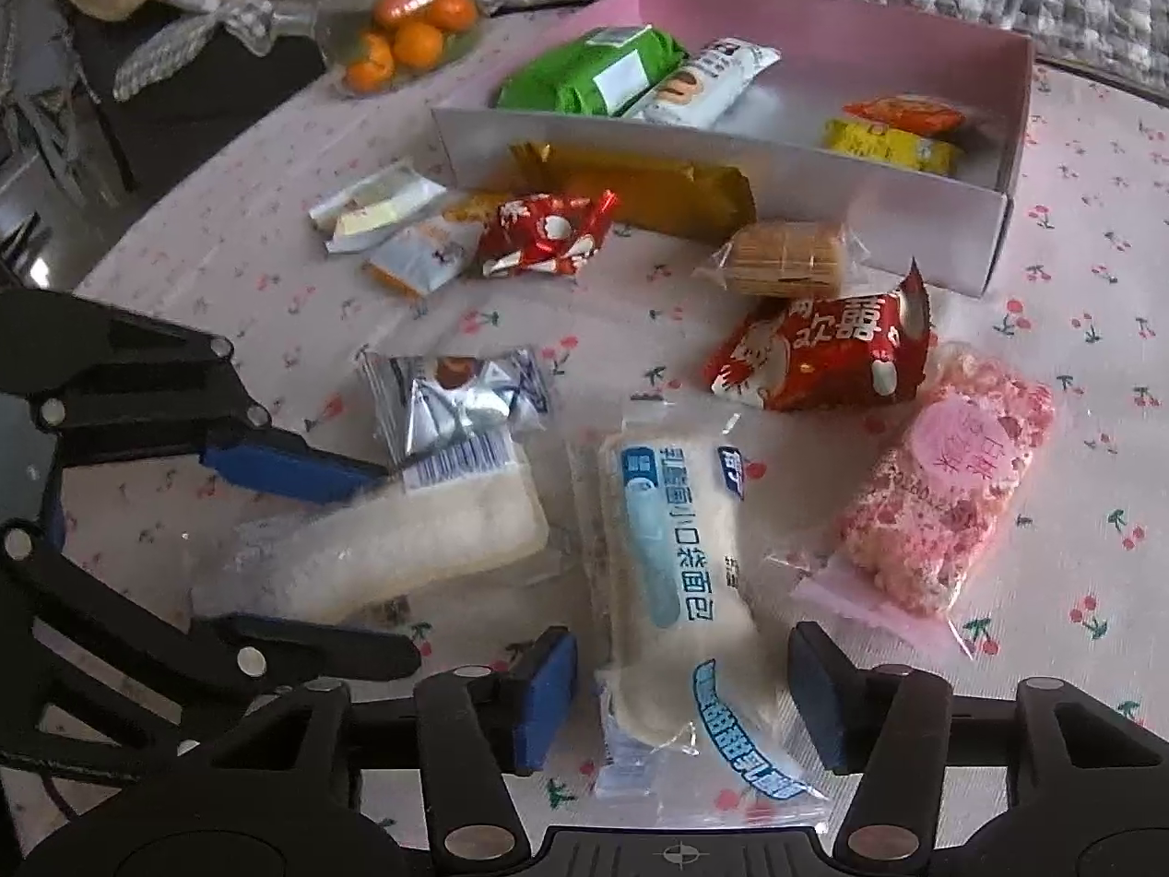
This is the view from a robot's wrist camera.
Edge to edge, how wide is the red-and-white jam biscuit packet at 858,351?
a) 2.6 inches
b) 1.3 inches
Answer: b
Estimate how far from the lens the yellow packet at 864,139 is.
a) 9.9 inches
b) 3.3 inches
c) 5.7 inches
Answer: a
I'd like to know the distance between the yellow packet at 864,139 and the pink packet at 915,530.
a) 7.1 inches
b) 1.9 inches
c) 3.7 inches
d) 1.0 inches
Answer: a
